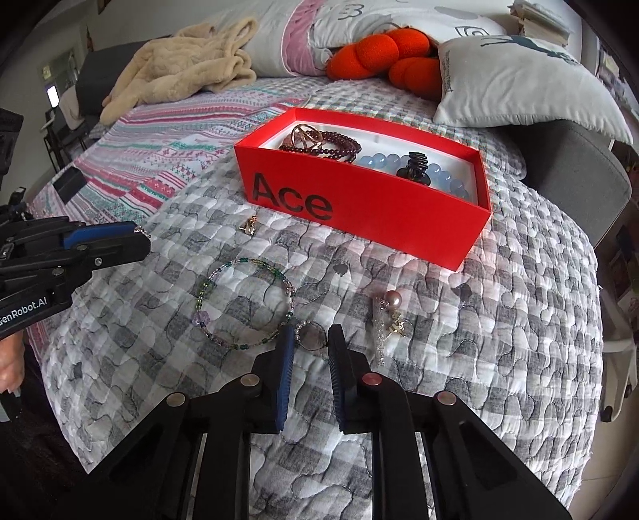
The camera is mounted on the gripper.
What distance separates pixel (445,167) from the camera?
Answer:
~16.5 centimetres.
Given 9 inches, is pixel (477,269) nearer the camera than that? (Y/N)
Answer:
Y.
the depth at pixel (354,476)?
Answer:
~8.7 centimetres.
